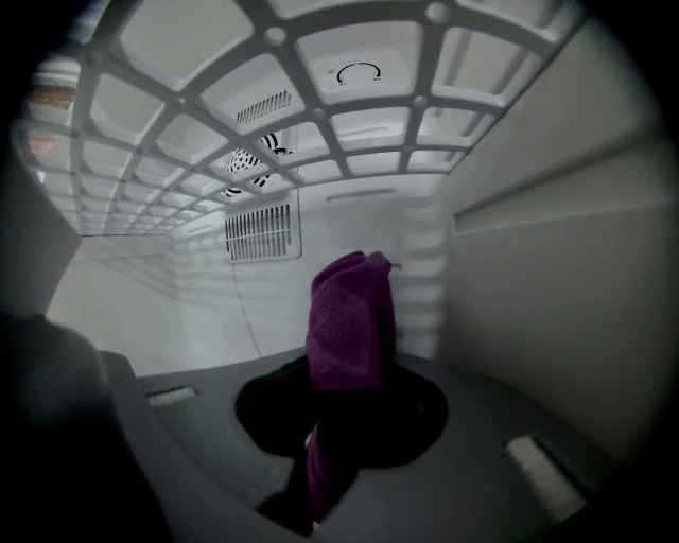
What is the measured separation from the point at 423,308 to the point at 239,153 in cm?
23.8

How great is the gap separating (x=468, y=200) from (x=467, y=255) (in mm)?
31

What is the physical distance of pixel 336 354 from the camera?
78mm

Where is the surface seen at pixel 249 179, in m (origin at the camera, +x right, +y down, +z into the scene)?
(-0.056, -0.053, 0.082)

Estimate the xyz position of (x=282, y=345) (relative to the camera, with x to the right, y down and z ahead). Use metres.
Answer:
(-0.062, 0.080, 0.151)

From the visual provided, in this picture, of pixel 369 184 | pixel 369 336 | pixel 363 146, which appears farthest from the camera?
pixel 369 184

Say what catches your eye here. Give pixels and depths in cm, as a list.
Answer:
- purple cloth [349,313]: 8.9 cm
- back-wall vent grille [259,231]: 14.4 cm

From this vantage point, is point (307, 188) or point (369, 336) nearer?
point (369, 336)

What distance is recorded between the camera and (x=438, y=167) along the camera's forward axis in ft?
0.264

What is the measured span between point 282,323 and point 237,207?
13.2 cm

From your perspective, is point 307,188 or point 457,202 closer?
point 457,202

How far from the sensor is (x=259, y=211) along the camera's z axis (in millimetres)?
142

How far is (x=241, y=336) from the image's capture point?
163 millimetres

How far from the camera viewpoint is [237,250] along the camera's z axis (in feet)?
0.501

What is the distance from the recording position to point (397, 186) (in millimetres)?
113

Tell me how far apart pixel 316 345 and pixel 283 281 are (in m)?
0.080

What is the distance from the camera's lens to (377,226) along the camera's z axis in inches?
4.73

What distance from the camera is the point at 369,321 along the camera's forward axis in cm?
8.9
